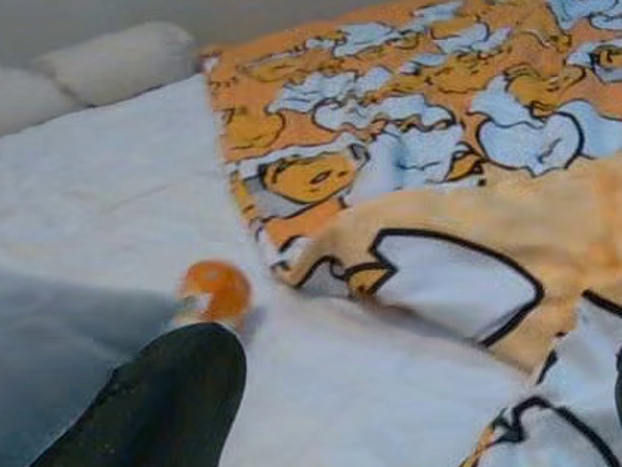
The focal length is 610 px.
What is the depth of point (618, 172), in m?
0.40
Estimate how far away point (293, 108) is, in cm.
83.9
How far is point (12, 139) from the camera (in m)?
1.01
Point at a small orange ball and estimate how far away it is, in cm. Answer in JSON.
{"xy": [217, 288], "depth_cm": 43.3}
